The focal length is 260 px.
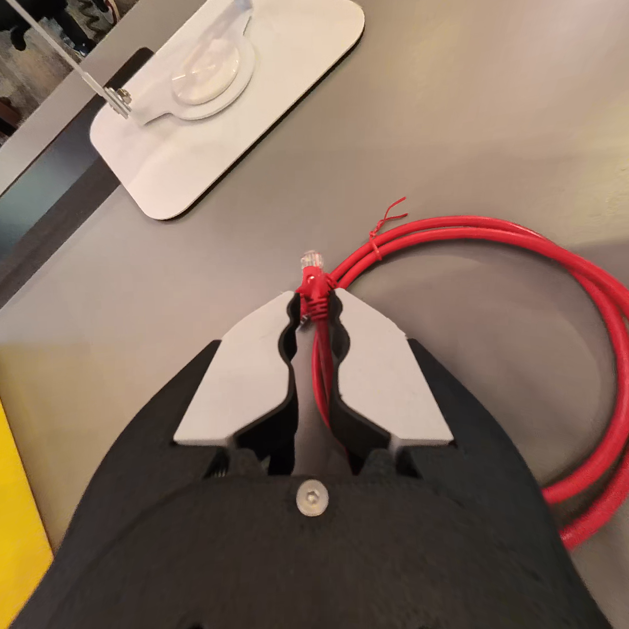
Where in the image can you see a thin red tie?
[376,250]

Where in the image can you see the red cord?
(514, 237)

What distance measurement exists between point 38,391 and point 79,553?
0.761ft

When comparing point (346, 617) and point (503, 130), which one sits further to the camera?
point (503, 130)

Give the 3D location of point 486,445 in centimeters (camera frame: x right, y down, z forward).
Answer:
(4.0, 3.0, 6.1)

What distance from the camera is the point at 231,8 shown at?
22.8 cm

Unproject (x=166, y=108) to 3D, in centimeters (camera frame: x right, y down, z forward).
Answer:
(-12.4, -17.3, 22.2)

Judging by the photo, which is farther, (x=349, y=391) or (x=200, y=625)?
(x=349, y=391)

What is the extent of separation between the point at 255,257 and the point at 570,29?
0.24 metres

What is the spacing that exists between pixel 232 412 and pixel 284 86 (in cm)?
23.8

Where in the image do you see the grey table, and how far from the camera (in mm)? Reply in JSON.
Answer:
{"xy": [442, 119], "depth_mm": 167}

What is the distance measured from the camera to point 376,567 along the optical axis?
41 mm

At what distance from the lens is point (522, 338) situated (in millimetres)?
132

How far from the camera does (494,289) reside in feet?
0.46

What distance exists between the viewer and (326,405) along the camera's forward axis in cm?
14.5

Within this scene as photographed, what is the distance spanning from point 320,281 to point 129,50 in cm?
34.1

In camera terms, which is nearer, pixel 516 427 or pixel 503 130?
pixel 516 427

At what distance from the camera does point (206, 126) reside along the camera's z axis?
0.694 ft

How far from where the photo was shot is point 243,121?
0.20 metres

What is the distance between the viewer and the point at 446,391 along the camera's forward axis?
0.243 feet
